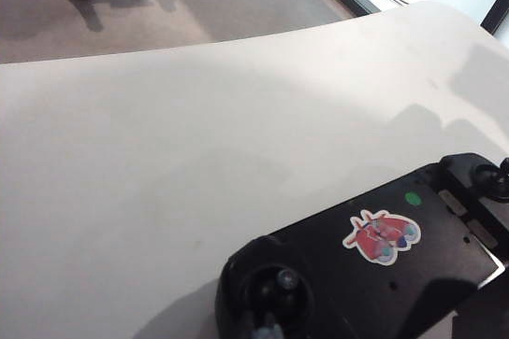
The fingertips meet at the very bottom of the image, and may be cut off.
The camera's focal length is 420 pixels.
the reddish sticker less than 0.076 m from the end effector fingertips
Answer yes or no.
No
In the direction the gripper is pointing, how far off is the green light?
0.159 m
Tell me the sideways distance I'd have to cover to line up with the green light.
Right by 0.080 m
